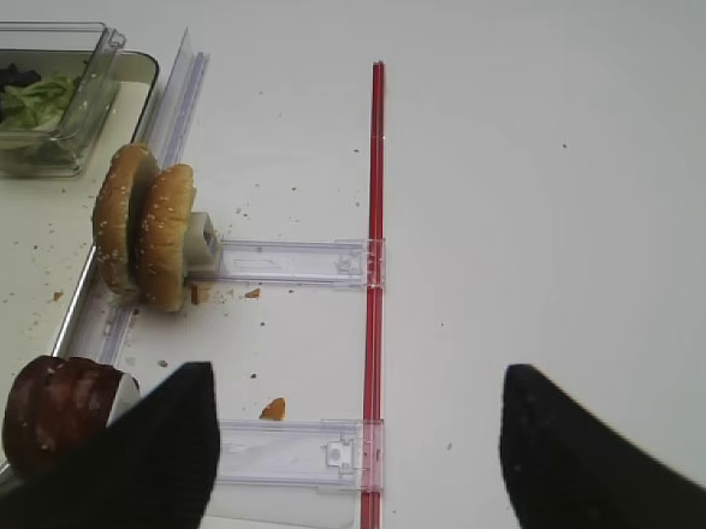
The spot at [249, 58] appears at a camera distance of 545 millimetres.
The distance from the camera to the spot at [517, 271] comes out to 409 millimetres.
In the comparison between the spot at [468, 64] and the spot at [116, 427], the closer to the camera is the spot at [116, 427].
